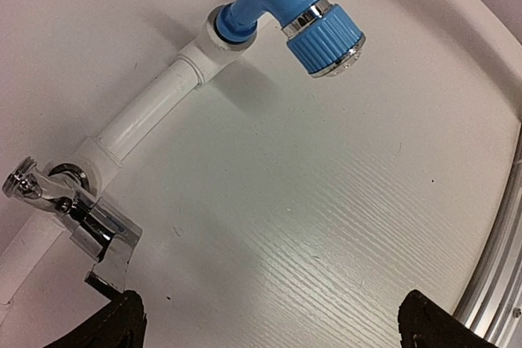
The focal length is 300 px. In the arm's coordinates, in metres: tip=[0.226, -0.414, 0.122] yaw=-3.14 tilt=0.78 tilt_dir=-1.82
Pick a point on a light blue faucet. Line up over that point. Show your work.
Light blue faucet: pixel (326, 40)
Where the gripper would land: (235, 277)
Gap right in the picture: about 0.029 m
Gap up in the picture: about 0.123 m
Picture right, in the arm's axes = (cos(yaw), sin(yaw)) = (cos(-3.14), sin(-3.14)) = (-1.000, -0.002)
Picture up, in the arm's axes = (-sin(yaw), cos(yaw)) = (0.002, -1.000)
Move = gap right * picture right + gap up * picture up = 0.029 * (-1.000, -0.002) + 0.123 * (0.002, -1.000) = (-0.029, -0.123) m
New position = tip + move = (0.226, -0.414) + (-0.029, -0.123) = (0.197, -0.537) m
Length of the move = sqrt((-0.029)^2 + (-0.123)^2) = 0.126 m
Lined up before the move (within 0.02 m)? 0.126 >= 0.02, so no
